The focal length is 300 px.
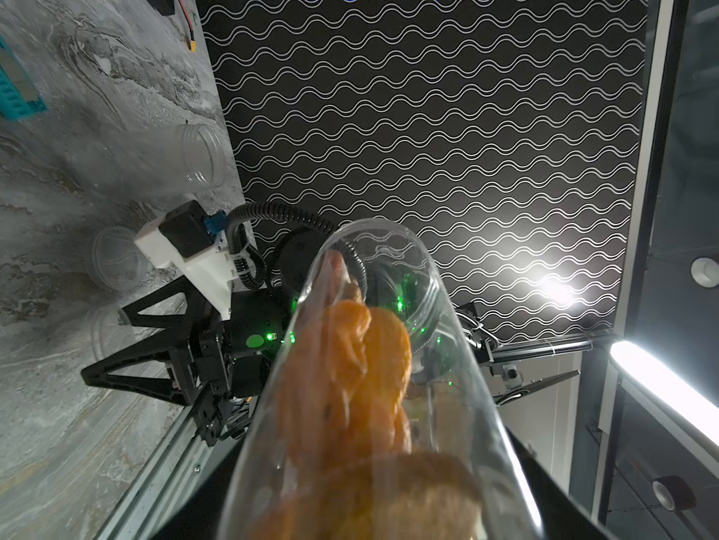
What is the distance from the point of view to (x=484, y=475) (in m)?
0.071

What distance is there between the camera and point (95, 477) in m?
0.308

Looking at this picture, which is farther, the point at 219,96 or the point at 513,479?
the point at 219,96

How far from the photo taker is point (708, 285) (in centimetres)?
148.7

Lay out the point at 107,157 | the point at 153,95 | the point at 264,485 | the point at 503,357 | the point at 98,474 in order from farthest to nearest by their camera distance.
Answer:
the point at 503,357
the point at 153,95
the point at 107,157
the point at 98,474
the point at 264,485

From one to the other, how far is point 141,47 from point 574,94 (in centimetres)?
80.4

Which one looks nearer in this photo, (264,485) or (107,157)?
(264,485)

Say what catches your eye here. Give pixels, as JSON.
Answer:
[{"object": "empty clear jar", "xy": [199, 159]}]

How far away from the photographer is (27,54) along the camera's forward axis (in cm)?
27.4

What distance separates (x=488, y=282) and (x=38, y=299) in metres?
0.780

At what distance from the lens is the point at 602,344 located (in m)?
0.780

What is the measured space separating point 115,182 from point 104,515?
0.312 metres

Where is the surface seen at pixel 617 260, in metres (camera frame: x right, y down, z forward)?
(0.672, -0.024, 0.732)

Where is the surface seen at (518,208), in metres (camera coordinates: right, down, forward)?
(0.390, -0.142, 0.702)

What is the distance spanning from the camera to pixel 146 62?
42.1cm

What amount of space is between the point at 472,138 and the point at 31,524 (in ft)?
2.611

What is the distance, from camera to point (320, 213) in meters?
0.732

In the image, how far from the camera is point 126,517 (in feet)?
1.106
